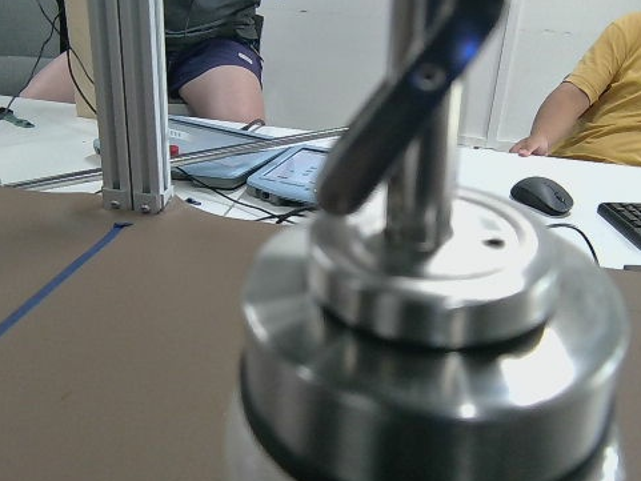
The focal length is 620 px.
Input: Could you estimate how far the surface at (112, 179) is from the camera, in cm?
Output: About 63.3 cm
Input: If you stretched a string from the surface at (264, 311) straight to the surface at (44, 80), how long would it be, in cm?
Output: About 153.4 cm
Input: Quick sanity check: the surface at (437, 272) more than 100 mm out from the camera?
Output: Yes
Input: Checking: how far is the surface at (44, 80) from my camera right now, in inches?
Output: About 59.0 in
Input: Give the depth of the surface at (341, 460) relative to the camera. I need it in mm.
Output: About 158 mm
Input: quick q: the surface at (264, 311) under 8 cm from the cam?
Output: No
